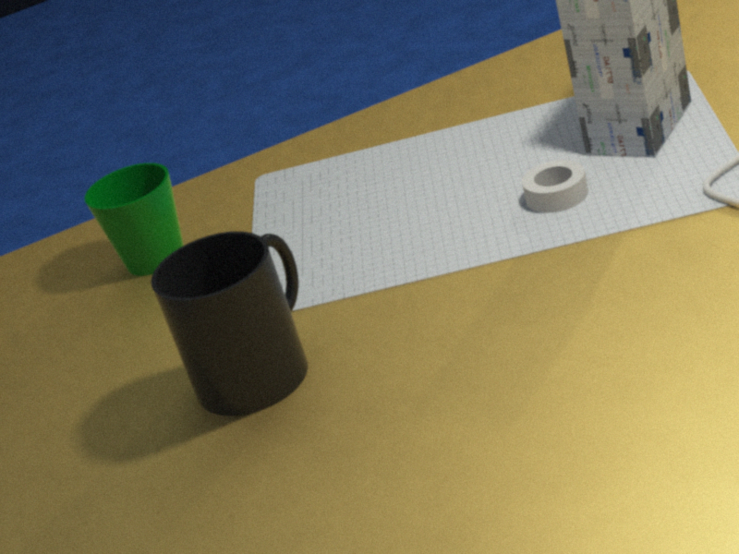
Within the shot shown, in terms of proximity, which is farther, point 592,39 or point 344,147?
point 344,147

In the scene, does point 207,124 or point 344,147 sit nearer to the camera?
point 344,147

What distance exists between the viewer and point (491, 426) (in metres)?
0.92

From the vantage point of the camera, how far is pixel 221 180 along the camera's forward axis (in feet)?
4.37

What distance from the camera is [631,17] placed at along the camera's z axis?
1.09 meters

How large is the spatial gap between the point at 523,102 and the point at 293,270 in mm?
362

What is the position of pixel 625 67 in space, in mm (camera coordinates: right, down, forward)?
(207, -169, 1117)

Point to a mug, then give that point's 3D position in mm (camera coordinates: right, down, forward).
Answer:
(234, 323), at (-94, 32, 959)

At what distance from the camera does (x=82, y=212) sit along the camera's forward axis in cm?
293.0

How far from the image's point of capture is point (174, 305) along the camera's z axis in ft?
3.14

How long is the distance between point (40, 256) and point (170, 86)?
2165 mm

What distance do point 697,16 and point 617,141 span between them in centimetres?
27.7

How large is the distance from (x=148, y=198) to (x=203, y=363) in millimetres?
236

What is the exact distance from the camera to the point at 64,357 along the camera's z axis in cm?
113.0

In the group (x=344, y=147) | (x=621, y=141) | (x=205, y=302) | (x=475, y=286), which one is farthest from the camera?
(x=344, y=147)

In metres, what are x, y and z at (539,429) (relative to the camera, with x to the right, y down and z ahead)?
(0.111, 0.100, 0.901)

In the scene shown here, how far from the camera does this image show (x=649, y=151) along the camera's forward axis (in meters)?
1.15

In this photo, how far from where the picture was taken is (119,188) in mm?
1227
